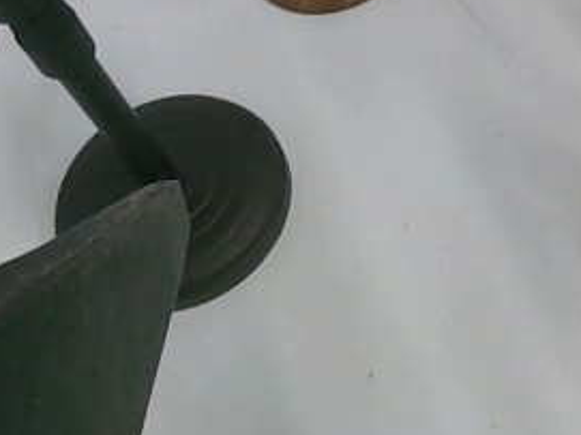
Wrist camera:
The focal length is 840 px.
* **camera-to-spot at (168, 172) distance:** 40.1 cm
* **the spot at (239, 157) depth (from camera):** 41.3 cm
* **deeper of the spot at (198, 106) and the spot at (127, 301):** the spot at (198, 106)
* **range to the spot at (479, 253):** 37.6 cm
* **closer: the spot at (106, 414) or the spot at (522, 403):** the spot at (106, 414)
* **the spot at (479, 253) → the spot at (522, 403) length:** 6.9 cm
